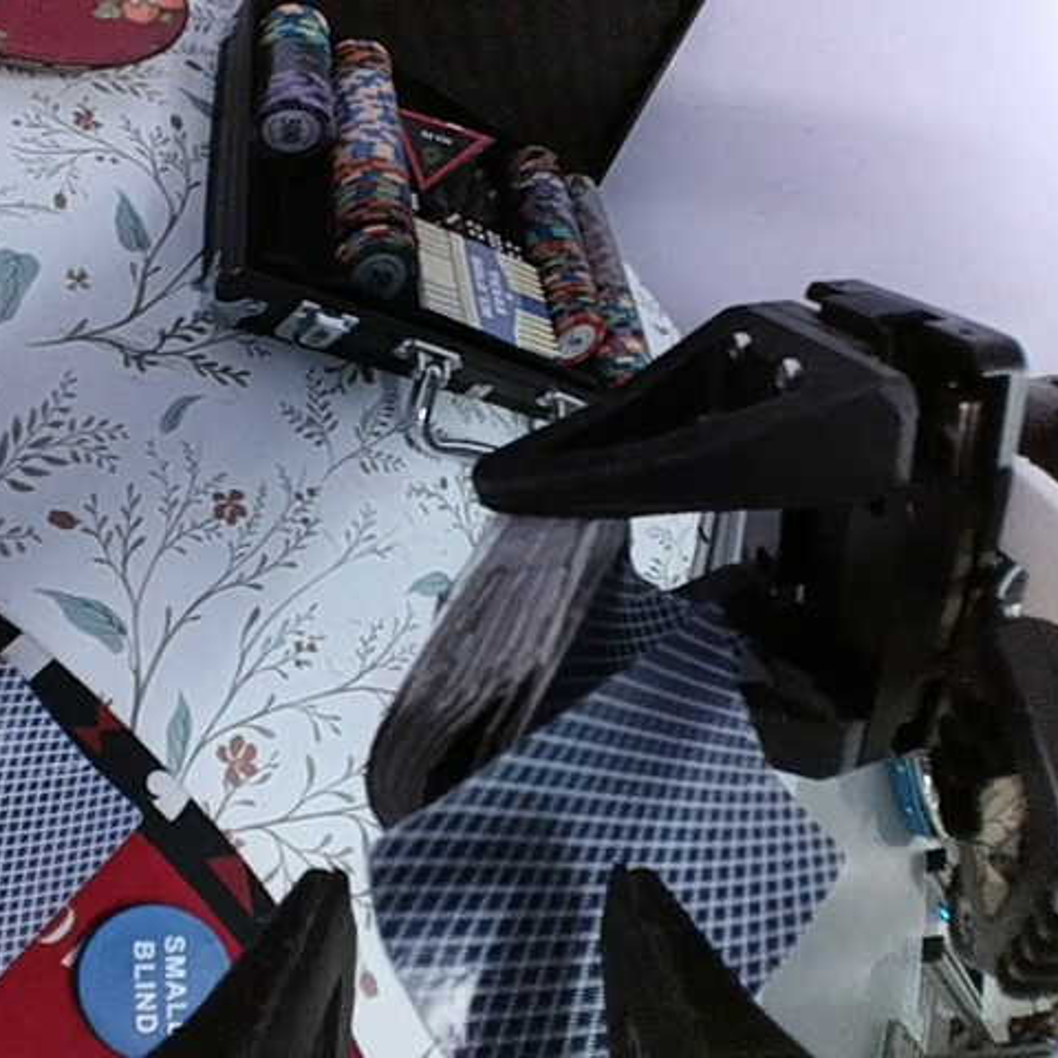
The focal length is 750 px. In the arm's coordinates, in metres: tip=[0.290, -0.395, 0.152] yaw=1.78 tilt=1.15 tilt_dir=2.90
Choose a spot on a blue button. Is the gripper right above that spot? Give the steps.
Blue button: at (153, 964)
Where the gripper would land: (479, 899)
Offset right in the picture ≈ 0.008 m (measured parallel to the ground, though from here the point appears left of the landing spot)
Offset up in the picture ≈ -0.024 m
Picture right, in the arm's axes = (cos(yaw), sin(yaw)) = (cos(1.78), sin(1.78)) = (-0.208, 0.978)
Picture up, in the arm's axes = (-sin(yaw), cos(yaw)) = (-0.978, -0.208)
Move = offset right × picture right + offset up × picture up = 0.008 × (-0.208, 0.978) + (-0.024) × (-0.978, -0.208) = (0.022, 0.013) m
Goal = tip + move = (0.290, -0.395) + (0.022, 0.013) = (0.312, -0.382) m
Distance to move = √(0.022² + 0.013²) = 0.026 m
Lined up (within 0.02 m)? 0.026 ≥ 0.02, so no
